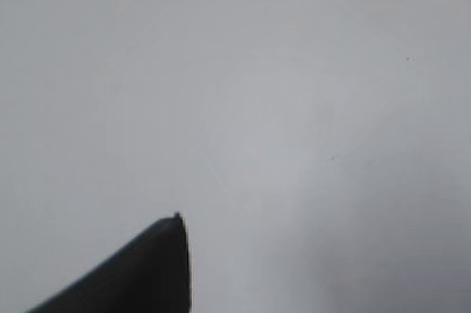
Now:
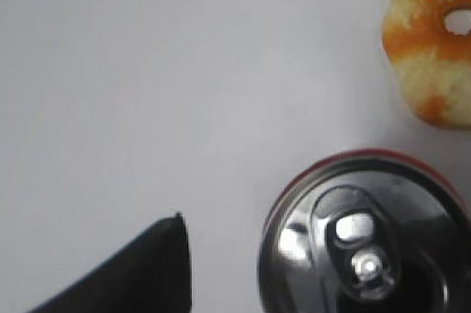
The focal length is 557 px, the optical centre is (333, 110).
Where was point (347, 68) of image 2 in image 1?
out of view
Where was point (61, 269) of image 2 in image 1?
out of view
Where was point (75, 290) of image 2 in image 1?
on the gripper
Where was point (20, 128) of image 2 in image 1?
out of view
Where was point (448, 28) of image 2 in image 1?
out of view
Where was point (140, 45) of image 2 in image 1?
out of view
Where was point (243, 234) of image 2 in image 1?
out of view
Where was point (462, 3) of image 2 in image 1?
out of view
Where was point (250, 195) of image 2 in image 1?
out of view
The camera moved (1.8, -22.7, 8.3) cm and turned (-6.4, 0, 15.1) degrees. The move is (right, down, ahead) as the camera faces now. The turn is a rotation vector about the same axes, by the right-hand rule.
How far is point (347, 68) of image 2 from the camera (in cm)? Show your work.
Match in image 1: out of view, so can't triangulate
Estimated depth ≈ 28.5 cm
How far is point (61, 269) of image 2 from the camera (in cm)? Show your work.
Match in image 1: out of view, so can't triangulate
Estimated depth ≈ 28.6 cm
